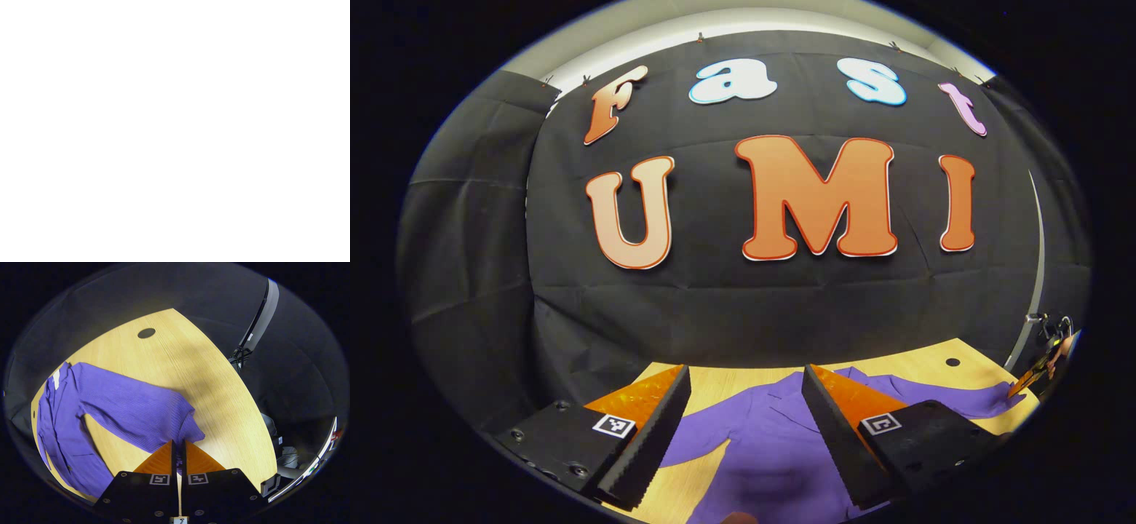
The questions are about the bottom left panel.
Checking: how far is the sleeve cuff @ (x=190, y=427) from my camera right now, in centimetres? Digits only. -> 15.6
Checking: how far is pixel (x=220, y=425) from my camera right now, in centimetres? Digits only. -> 19.8
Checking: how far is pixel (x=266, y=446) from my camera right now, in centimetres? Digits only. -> 16.5
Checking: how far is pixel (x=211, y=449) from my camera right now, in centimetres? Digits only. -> 18.4
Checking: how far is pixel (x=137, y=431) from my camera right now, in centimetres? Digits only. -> 20.1
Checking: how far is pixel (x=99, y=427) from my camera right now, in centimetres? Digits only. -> 22.1
